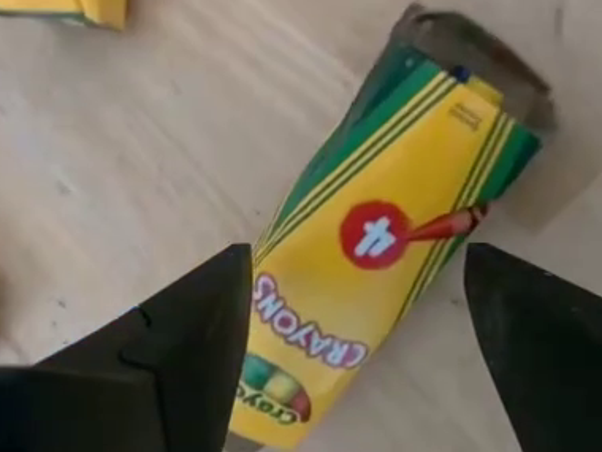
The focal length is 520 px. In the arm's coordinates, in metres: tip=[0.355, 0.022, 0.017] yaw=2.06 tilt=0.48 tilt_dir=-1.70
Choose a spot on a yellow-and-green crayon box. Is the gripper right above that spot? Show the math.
Yellow-and-green crayon box: pixel (352, 252)
Where the gripper would land: (359, 264)
Offset right in the picture ≈ 0.000 m
Offset up in the picture ≈ 0.004 m
Picture right, in the arm's axes = (cos(yaw), sin(yaw)) = (cos(2.06), sin(2.06)) = (-0.470, 0.883)
Picture up, in the arm's axes = (-sin(yaw), cos(yaw)) = (-0.883, -0.470)
Move = offset right × picture right + offset up × picture up = 0.000 × (-0.470, 0.883) + 0.004 × (-0.883, -0.470) = (-0.004, -0.002) m
Goal = tip + move = (0.355, 0.022) + (-0.004, -0.002) = (0.351, 0.020) m
Length of the move = √((-0.004)² + (-0.002)²) = 0.004 m
Lined up (within 0.02 m)? 0.004 < 0.02, so yes
